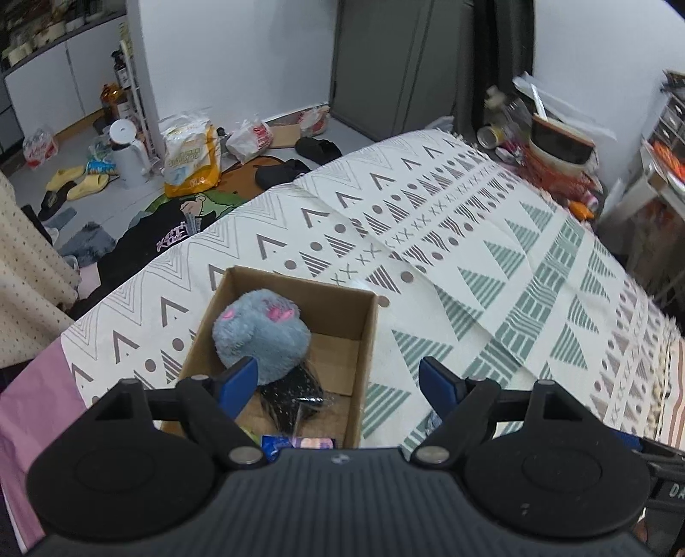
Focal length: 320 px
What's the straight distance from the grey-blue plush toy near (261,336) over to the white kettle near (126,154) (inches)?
50.5 inches
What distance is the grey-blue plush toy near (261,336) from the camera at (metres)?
0.275 metres
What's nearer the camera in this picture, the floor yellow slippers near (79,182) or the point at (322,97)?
the floor yellow slippers near (79,182)
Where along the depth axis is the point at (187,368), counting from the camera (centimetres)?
25.3 centimetres
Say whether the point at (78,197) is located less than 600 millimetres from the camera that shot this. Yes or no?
no
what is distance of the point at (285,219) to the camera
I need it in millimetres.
483 millimetres
